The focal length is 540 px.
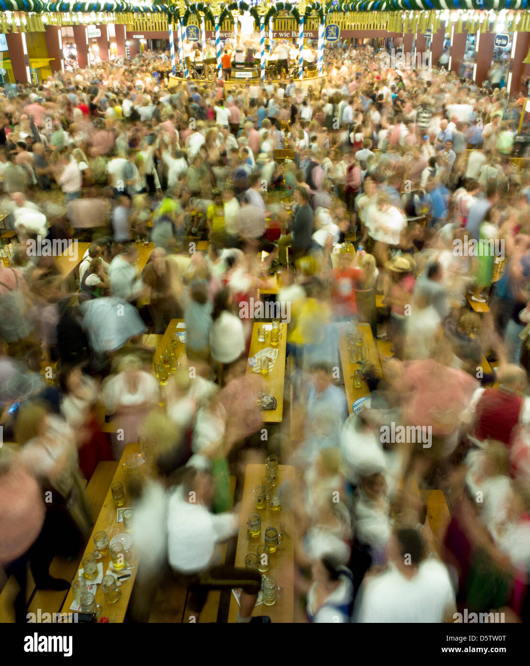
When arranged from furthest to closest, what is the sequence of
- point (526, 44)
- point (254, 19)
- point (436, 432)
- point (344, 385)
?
point (254, 19) → point (526, 44) → point (344, 385) → point (436, 432)

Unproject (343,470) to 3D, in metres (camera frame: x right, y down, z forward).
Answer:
(0.41, 0.71, 2.76)

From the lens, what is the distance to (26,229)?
5273mm

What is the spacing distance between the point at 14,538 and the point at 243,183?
15.0ft

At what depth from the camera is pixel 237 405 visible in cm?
329

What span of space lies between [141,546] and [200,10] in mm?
19802

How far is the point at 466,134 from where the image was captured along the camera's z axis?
8.45 m

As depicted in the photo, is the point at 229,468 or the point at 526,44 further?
the point at 526,44

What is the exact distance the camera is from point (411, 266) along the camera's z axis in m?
4.25

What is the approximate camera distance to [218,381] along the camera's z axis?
13.3ft

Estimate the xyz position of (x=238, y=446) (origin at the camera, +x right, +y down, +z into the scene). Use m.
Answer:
(-0.18, 0.75, 3.55)

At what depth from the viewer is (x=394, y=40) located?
2772cm

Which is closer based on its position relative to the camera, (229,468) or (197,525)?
(197,525)

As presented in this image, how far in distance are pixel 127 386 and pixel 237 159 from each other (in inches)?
164

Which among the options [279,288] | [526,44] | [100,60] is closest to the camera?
[279,288]

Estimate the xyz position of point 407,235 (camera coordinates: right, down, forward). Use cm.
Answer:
(131, -89, 495)

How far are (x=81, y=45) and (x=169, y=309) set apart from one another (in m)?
23.9

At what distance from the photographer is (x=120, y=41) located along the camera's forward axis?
27.7 m

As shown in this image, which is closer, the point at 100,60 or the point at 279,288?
the point at 279,288

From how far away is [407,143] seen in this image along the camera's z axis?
725cm

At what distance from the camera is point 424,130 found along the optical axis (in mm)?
8617

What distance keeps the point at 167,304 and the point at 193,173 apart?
2.40 metres

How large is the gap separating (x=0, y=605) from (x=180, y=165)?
524 centimetres
